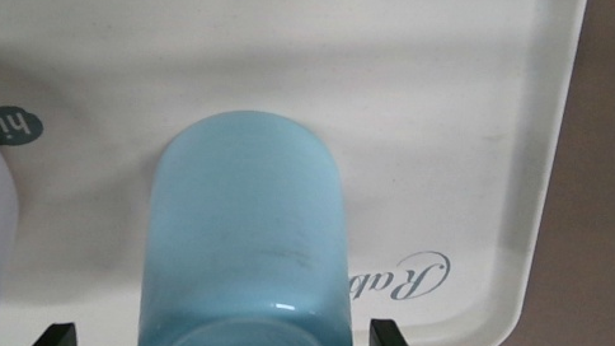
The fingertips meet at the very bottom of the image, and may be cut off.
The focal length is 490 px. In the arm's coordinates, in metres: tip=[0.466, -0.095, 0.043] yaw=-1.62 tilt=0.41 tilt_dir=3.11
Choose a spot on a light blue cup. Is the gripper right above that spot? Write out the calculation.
Light blue cup: at (245, 345)
Going straight down, the gripper lands at: (225, 330)
Offset right in the picture ≈ 0.008 m
Offset up in the picture ≈ 0.034 m (measured parallel to the ground, though from here the point appears below the landing spot)
Picture right, in the arm's axes = (cos(yaw), sin(yaw)) = (cos(-1.62), sin(-1.62)) = (-0.049, -0.999)
Picture up, in the arm's axes = (-sin(yaw), cos(yaw)) = (0.999, -0.049)
Move = offset right · picture right + offset up · picture up = 0.008 · (-0.049, -0.999) + 0.034 · (0.999, -0.049) = (0.034, -0.010) m
Target = tip + move = (0.466, -0.095) + (0.034, -0.010) = (0.500, -0.105) m
Distance to move = √(0.034² + (-0.010)²) = 0.035 m
Lined up (within 0.02 m)? 0.035 ≥ 0.02, so no
